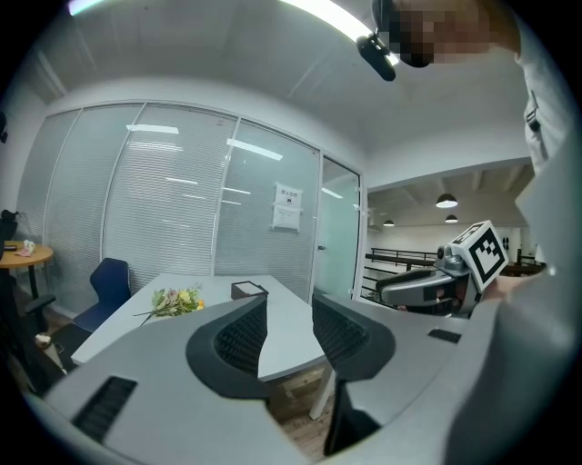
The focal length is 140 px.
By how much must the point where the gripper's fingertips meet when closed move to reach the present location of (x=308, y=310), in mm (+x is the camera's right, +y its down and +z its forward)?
(96, 406, 616)

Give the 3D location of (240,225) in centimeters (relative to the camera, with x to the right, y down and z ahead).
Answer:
(-46.9, -4.9, 123.8)

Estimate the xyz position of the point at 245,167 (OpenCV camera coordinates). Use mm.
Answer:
(-444, -632, 1259)

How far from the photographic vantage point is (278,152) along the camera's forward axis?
1424mm

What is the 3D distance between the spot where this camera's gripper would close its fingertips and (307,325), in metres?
0.616

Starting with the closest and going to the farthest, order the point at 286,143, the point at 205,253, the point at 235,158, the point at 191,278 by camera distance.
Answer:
the point at 191,278
the point at 205,253
the point at 235,158
the point at 286,143

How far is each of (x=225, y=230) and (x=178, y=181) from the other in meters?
0.614

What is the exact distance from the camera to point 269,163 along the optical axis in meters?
1.374

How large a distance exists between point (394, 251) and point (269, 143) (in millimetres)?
5808

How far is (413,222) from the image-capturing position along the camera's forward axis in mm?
4197

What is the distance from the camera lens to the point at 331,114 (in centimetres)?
187.5

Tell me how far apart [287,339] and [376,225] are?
574.2 centimetres

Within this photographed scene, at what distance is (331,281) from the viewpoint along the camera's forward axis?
6.141 feet

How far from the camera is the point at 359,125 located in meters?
2.251

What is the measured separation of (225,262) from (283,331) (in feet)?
2.848

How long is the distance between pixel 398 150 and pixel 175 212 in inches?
122.68

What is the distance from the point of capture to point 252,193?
129.0cm

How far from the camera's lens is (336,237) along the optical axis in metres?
1.885

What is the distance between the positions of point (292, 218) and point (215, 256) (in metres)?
0.855

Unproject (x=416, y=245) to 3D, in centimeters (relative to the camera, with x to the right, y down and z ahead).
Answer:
(472.6, 55.5, 406.5)

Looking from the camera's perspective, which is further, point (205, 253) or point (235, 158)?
point (235, 158)

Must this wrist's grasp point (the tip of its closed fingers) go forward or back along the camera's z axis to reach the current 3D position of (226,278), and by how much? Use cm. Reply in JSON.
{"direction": "forward", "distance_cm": 98.3}

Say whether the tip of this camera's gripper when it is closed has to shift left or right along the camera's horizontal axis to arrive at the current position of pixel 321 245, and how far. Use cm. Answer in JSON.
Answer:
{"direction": "right", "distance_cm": 39.1}

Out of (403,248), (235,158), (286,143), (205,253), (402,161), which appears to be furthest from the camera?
(403,248)

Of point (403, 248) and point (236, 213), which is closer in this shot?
point (236, 213)

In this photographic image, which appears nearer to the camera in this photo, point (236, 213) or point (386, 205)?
point (236, 213)

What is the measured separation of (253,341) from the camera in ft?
0.287
